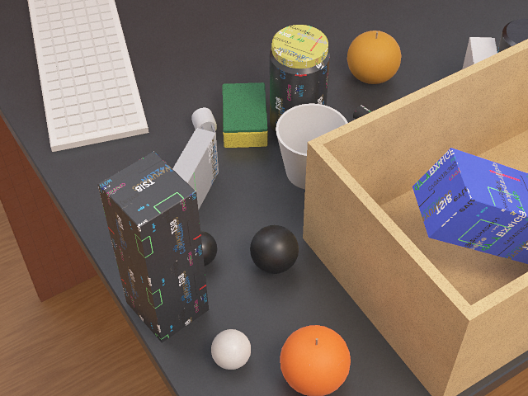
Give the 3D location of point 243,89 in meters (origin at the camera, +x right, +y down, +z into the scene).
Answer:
(-0.027, -0.147, 1.140)

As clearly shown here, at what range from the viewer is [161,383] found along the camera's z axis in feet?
6.274

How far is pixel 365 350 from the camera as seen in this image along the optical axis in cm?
92.3

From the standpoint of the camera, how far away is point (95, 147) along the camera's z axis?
1121 mm

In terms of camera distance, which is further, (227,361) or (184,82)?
(184,82)

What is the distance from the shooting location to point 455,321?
30.41 inches

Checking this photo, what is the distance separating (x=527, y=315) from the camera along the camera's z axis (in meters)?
0.835

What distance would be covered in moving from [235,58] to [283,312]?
1.441 ft

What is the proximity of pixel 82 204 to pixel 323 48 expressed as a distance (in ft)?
1.177

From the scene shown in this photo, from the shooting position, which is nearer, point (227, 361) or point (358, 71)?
point (227, 361)

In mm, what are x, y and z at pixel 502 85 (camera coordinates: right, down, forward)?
(287, -136, 1013)

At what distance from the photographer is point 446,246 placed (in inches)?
39.74

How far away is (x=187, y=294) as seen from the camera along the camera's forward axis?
2.963 feet

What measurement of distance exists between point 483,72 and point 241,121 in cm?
31.6

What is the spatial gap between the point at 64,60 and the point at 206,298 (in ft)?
1.538

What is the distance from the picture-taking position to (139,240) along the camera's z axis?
2.592ft

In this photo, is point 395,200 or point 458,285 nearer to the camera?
point 458,285

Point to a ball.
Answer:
(274, 249)
